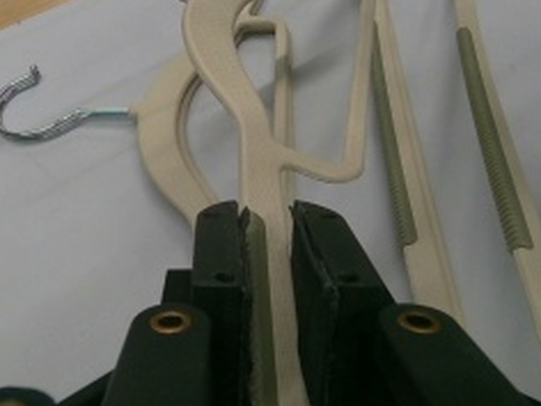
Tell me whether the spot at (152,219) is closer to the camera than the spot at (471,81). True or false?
true
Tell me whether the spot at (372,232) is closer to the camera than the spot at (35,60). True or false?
true
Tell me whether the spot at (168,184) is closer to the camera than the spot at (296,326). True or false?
false
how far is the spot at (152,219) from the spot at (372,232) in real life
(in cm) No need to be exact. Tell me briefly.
9 centimeters
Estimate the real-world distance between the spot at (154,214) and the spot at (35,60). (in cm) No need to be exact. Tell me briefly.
approx 14 centimeters
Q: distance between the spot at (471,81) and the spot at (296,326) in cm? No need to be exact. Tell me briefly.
Estimated: 22 centimeters.
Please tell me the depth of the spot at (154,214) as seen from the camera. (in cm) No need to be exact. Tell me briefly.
About 21 centimeters from the camera.
